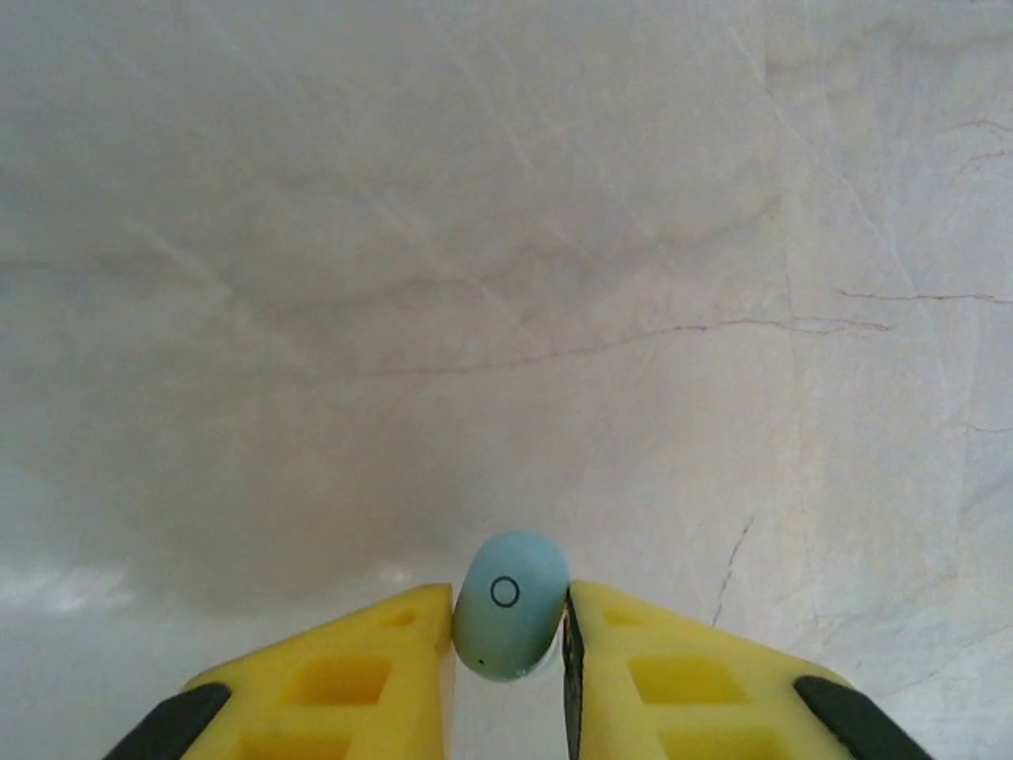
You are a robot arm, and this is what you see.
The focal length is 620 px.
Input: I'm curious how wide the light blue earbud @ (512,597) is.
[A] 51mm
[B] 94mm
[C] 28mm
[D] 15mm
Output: D
